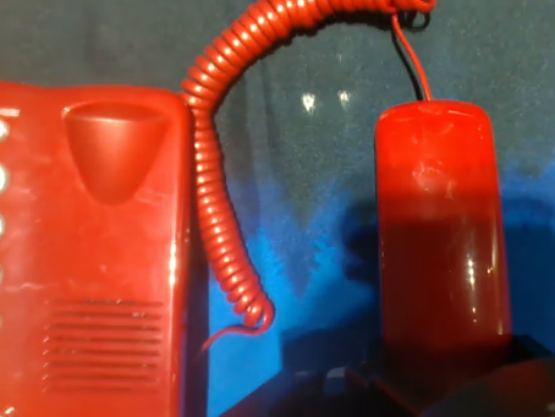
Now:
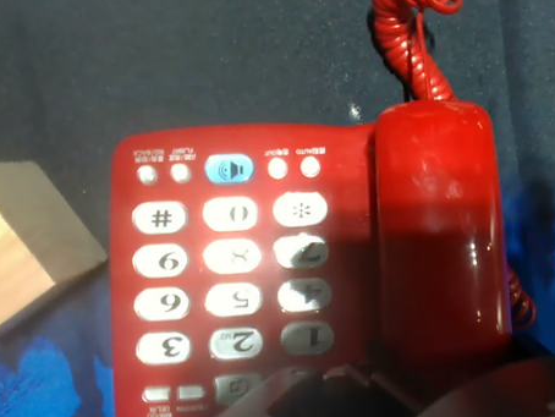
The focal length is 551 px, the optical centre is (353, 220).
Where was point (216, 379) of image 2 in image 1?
out of view
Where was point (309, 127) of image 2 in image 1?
[4, 85]
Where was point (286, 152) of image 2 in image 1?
out of view
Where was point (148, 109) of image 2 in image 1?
out of view
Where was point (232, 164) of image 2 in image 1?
out of view
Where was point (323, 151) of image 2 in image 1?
[15, 113]
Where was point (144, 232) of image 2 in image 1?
out of view
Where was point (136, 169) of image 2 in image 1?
out of view
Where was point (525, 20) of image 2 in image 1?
out of view
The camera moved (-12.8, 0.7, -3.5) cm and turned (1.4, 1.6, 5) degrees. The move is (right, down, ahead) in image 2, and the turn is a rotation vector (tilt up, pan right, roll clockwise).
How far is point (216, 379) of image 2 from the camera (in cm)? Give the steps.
In image 1: out of view, so can't triangulate
Estimated depth ≈ 23.6 cm
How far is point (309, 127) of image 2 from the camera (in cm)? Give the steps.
In image 1: (4, 85)
Lens distortion: small
Without the rotation = (4, 85) rotated by (-1.4, -1.6, -5) degrees = (-26, 129)
Shift in x = -26 - 309 = -335 px
Pixels from centre = -26 - 353 = -379 px
Depth = (focal length * move right - pixels from centre * move ahead) / shift = (551 * (-12.8) - (-379) * (-3.5)) / (-335) = (-7052.8 - 1326.5) / (-335) = -8379.3 / (-335) = 25.0 cm
